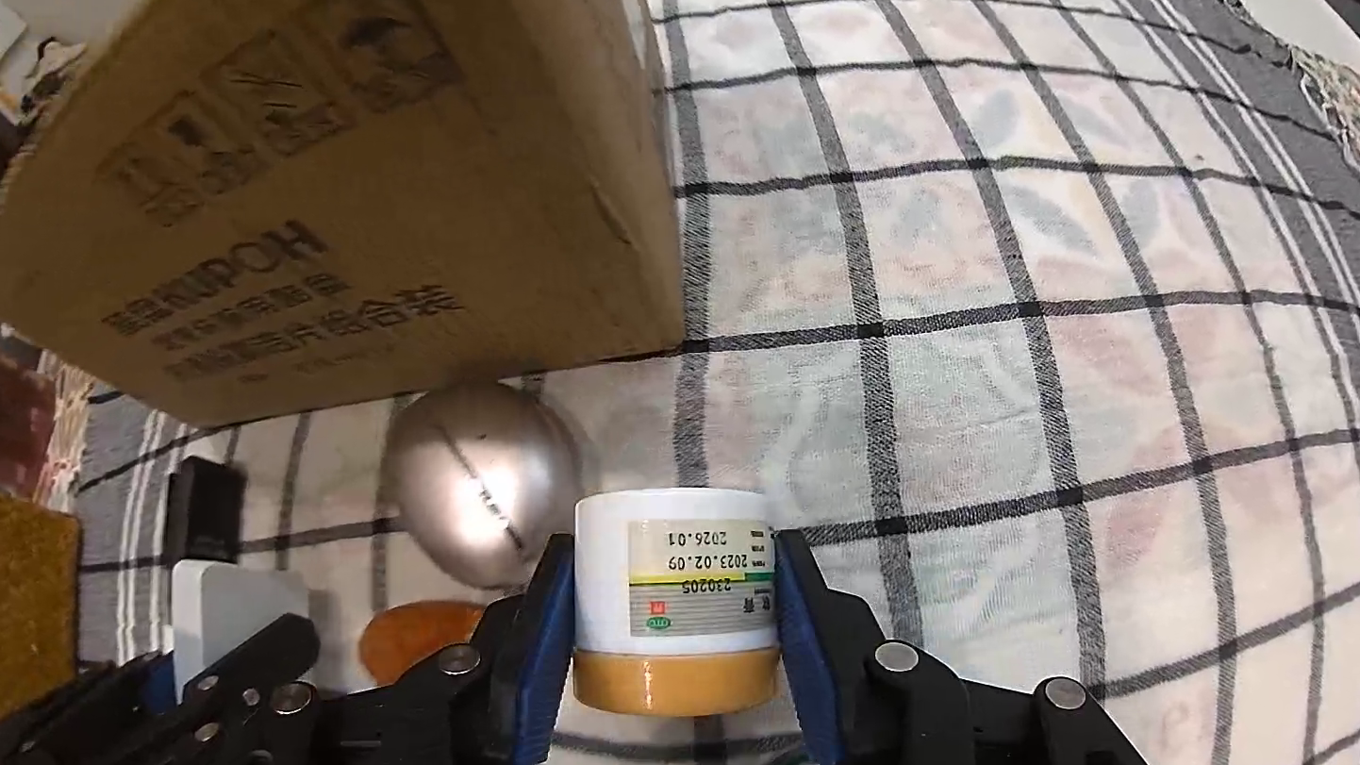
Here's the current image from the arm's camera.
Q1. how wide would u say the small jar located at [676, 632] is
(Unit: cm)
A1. My estimate is 3.4 cm.

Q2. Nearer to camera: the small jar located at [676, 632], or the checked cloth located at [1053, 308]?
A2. The small jar, by the look of it.

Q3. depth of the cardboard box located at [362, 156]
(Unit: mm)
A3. 82 mm from the camera.

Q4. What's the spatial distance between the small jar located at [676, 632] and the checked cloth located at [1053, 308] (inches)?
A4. Just about 5.8 in.

